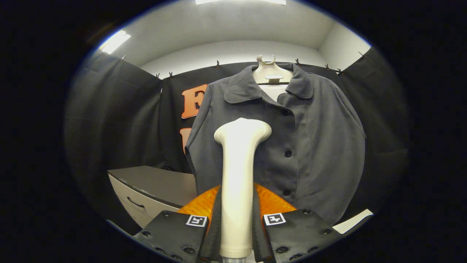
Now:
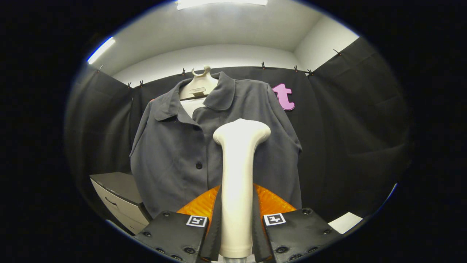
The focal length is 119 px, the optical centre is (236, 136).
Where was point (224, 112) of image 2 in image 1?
[307, 100]
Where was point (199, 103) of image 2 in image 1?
[279, 90]
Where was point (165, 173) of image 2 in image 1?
hidden
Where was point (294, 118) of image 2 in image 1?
hidden
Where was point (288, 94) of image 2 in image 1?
hidden
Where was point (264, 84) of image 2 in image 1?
[328, 80]
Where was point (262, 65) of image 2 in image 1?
[296, 61]
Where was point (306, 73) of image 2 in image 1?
[337, 72]
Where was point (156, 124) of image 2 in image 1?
[227, 107]
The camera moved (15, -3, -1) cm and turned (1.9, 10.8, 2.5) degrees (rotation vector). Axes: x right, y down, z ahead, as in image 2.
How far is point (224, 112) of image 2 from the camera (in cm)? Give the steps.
In image 1: (307, 100)
Lens distortion: too large to triangulate
Depth by eye ≈ 28.1 cm
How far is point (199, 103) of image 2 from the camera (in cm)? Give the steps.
In image 1: (279, 90)
Lens distortion: too large to triangulate
Depth by eye ≈ 29.2 cm
